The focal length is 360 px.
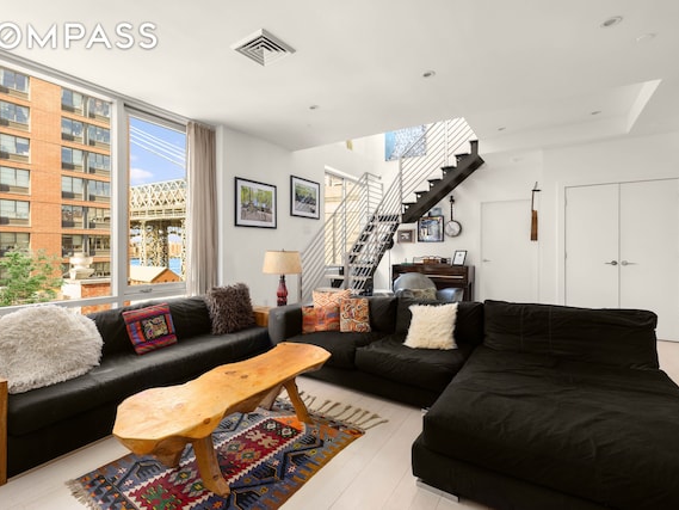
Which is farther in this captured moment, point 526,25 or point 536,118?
point 536,118

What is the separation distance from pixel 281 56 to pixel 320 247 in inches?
148

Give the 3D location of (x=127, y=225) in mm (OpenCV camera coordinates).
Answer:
(-2224, -312, 3695)

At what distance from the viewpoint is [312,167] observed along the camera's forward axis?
613cm

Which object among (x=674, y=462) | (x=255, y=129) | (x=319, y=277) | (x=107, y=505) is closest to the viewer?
(x=674, y=462)

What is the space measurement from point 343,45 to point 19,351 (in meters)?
2.99

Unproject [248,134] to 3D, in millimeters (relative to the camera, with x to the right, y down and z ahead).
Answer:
(-1219, -1610, 4792)

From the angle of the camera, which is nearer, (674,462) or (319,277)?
(674,462)

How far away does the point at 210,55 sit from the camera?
2808 millimetres

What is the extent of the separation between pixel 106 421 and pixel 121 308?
3.34ft

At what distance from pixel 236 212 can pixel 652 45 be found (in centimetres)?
419

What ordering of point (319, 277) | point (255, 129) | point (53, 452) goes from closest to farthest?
point (53, 452) → point (255, 129) → point (319, 277)

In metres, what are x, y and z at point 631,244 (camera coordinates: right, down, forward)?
(3.90, -0.14, 5.02)

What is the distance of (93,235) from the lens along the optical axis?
11.4ft

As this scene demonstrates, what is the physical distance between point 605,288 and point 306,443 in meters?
4.92

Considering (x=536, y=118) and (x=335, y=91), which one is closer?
(x=335, y=91)

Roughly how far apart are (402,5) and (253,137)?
3046 millimetres

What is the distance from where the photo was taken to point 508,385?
2090 millimetres

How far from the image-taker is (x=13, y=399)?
191cm

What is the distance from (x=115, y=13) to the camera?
2.30 meters

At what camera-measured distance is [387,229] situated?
6530 mm

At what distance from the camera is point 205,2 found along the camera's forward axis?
222 cm

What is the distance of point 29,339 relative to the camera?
86.3 inches
